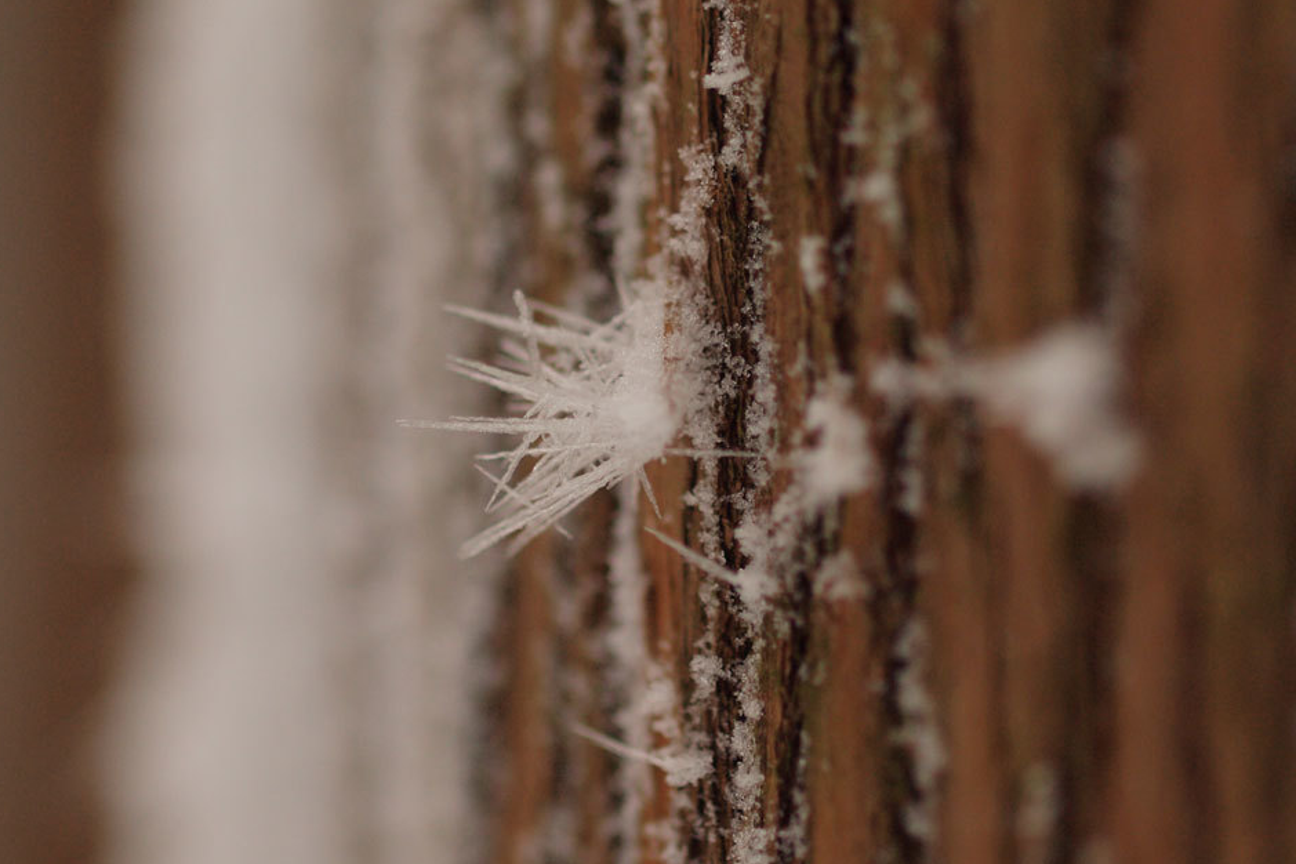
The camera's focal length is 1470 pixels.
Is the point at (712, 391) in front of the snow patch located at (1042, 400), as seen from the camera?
no
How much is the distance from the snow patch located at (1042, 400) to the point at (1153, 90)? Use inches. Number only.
0.7
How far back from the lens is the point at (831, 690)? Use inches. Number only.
3.8
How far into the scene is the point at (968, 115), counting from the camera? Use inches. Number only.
3.2
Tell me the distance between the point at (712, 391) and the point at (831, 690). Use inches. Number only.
0.9
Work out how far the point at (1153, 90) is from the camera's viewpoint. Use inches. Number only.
2.9
